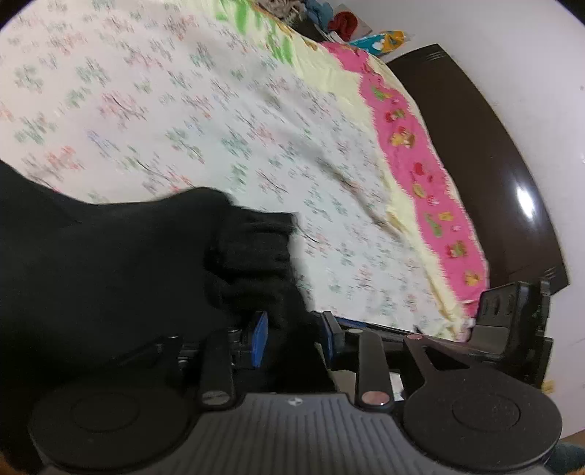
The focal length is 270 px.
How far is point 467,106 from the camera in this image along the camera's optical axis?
1007 mm

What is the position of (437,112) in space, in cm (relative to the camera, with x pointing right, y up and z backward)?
(70.1, 68.6, -106.6)

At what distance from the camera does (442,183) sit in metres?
0.903

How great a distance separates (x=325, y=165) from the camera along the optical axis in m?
0.472

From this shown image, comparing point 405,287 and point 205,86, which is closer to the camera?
point 205,86

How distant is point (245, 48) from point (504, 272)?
1180 millimetres

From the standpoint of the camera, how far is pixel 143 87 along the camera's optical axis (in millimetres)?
240

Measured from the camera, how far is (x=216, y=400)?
0.057 meters

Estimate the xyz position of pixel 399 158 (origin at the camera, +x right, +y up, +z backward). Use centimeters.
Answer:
(36.6, 32.6, -85.4)

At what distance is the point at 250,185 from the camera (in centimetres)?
32.2

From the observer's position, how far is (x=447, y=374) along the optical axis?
0.062 meters

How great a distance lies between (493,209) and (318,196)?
3.232ft

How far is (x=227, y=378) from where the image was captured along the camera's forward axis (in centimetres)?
6.6

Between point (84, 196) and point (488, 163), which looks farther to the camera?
point (488, 163)

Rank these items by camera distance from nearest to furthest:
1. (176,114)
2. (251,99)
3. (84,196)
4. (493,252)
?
(84,196)
(176,114)
(251,99)
(493,252)

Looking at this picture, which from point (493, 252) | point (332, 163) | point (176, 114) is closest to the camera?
point (176, 114)

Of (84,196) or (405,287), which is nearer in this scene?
(84,196)

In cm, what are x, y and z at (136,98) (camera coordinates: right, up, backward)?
(-17.7, 17.3, -23.0)

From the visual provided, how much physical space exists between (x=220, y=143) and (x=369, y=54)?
3.980 ft

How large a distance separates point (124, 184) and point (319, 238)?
26.2 centimetres

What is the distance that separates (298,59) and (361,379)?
776 mm

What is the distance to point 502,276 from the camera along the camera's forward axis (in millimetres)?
884

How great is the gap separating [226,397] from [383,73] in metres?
1.404
